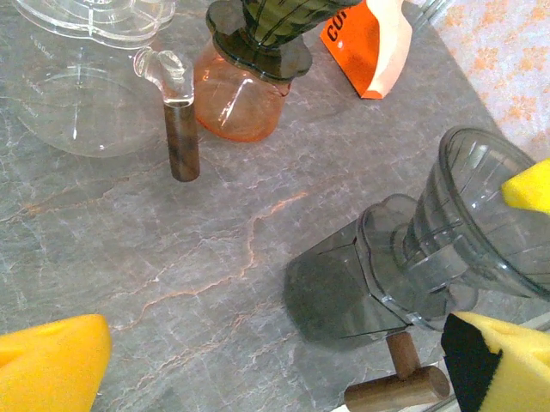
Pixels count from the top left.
- Suppose a bug flipped the camera feed horizontally. Would the wooden handle at (397, 389) then show up to the right or left of the orange carafe at (234, 96)?
1. right
2. left
- 2
- Suppose the wooden handle at (397, 389) gets packed so it sits right over the orange carafe at (234, 96). In the photo, does the wooden handle at (397, 389) move left or right?
1. right
2. left
- 2
- After mirroring the image left-to-right, which would appear higher, the dark grey carafe at (348, 287) or the wooden handle at (397, 389)?
1. the dark grey carafe
2. the wooden handle
- 1
- Viewing this photo on a small screen that starts at the top and scrolls down, which of the wooden handle at (397, 389) or the dark grey carafe at (348, 287) comes into view last?
1. the wooden handle
2. the dark grey carafe
- 1
